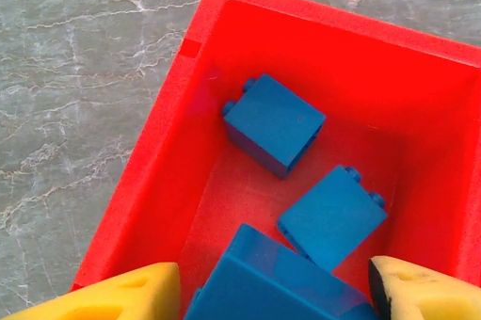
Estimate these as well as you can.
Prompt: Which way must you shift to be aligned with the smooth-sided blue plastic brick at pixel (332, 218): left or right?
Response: right

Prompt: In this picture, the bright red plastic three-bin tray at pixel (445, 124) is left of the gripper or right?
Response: right

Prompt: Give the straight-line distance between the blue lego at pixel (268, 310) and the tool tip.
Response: 24 mm

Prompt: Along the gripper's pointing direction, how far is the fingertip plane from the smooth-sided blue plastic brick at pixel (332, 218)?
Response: 63 mm

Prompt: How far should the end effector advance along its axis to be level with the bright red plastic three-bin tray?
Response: 76 mm

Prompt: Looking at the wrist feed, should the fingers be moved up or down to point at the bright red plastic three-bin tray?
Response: up

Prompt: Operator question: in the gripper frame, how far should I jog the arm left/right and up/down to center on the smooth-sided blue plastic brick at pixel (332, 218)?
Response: right by 24 mm; down by 29 mm

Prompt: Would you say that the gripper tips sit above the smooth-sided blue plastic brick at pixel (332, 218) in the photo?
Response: no

